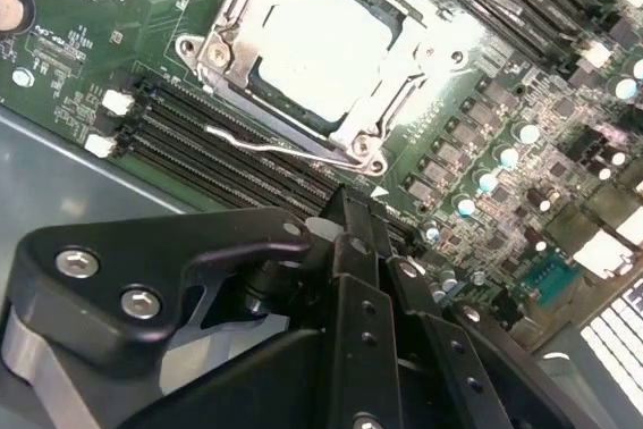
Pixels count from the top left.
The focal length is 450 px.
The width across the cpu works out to 47 millimetres.
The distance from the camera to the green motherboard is 185 millimetres.
